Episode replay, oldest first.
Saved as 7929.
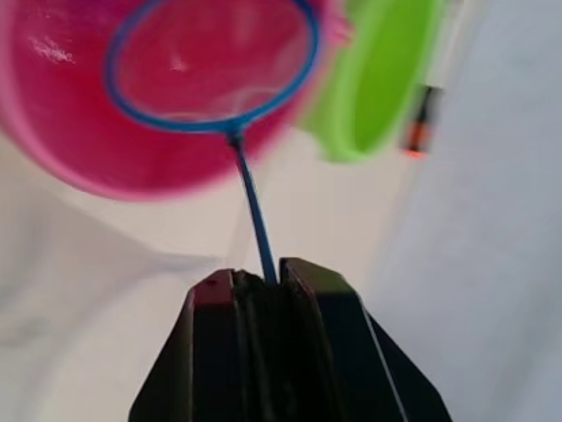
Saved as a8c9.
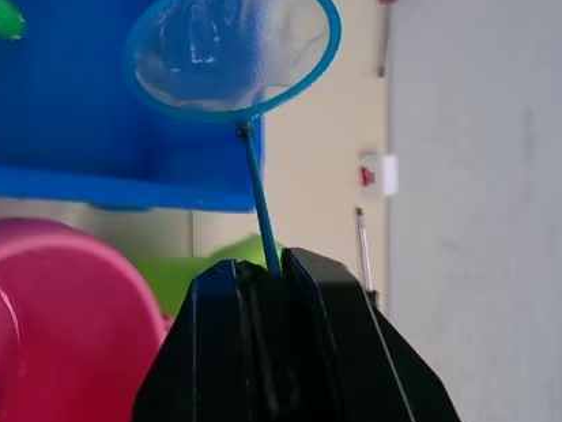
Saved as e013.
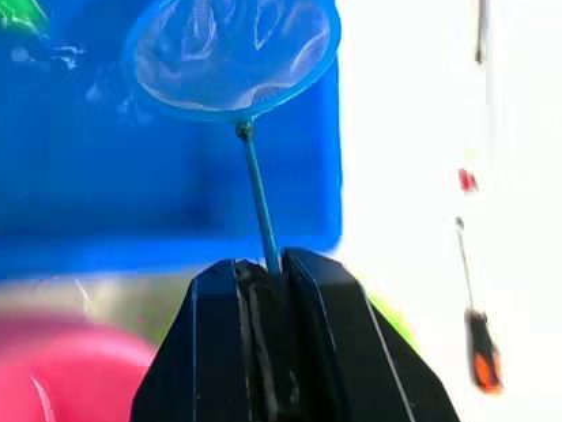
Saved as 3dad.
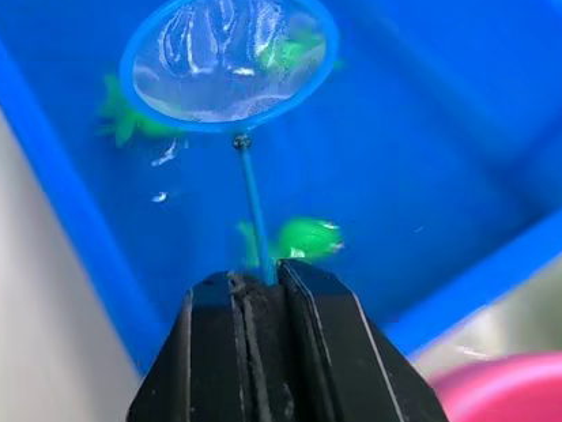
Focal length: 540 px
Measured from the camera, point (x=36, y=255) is 21 cm away.
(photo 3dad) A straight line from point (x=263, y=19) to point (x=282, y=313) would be 14 cm long.
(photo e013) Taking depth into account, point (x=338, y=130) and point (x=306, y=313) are 16 cm apart.
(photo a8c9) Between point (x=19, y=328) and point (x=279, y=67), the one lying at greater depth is point (x=19, y=328).
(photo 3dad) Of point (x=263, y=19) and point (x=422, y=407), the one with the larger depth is point (x=263, y=19).
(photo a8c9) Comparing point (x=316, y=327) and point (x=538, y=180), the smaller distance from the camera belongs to point (x=316, y=327).
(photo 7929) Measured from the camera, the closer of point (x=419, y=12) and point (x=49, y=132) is point (x=49, y=132).
